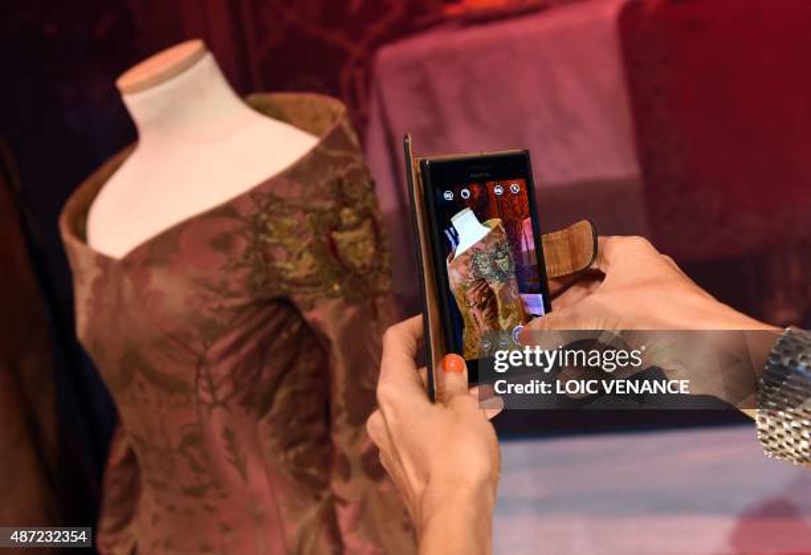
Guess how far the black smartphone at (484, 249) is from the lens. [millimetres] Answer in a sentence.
The black smartphone at (484, 249) sits about 732 millimeters away.

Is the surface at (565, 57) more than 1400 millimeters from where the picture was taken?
No

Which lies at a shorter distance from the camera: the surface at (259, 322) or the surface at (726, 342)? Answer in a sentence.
The surface at (726, 342) is nearer the lens.

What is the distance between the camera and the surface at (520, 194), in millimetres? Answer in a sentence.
It's about 740 millimeters away.

